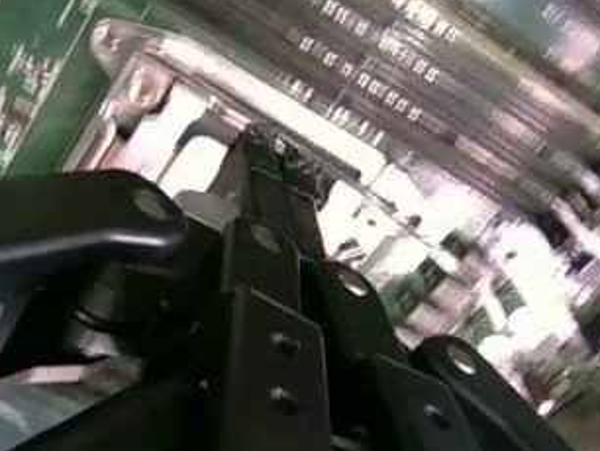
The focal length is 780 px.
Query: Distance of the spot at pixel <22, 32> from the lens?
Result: Its depth is about 7.0 in.
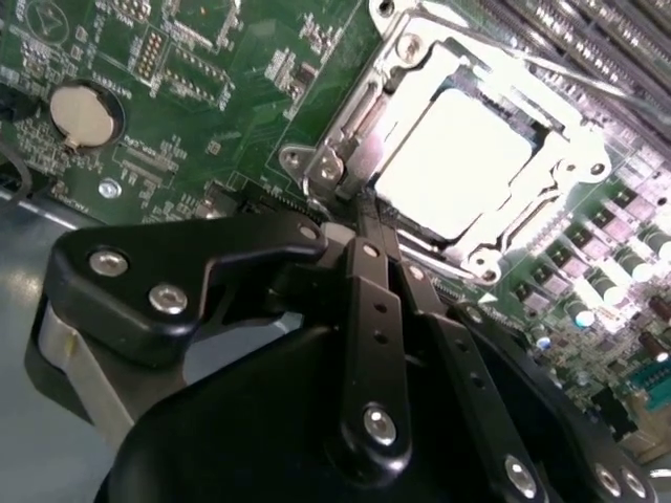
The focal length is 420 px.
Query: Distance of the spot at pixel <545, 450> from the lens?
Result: Its depth is about 3.4 in.
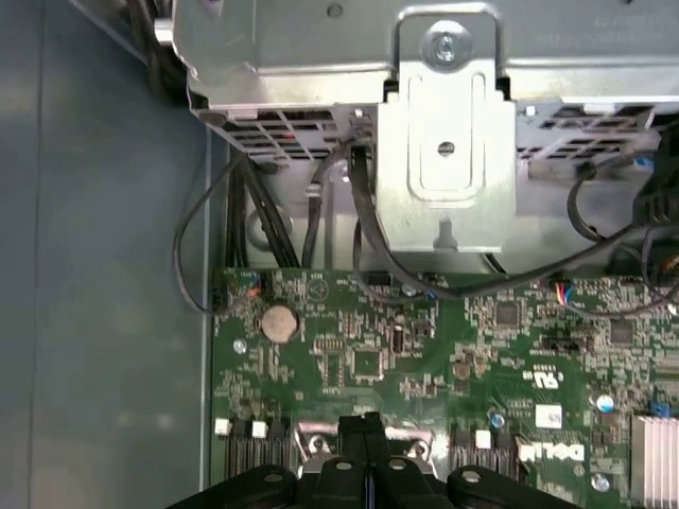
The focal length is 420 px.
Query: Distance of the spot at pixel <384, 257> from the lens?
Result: Its depth is about 6.6 in.
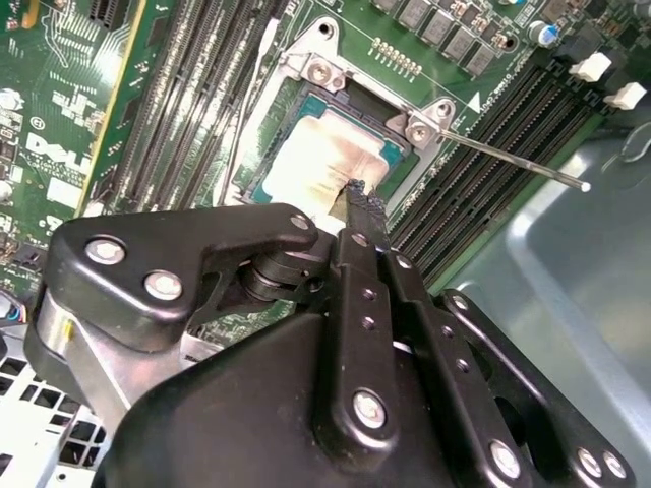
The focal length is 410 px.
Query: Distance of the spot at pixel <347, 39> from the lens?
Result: Its depth is about 5.8 in.
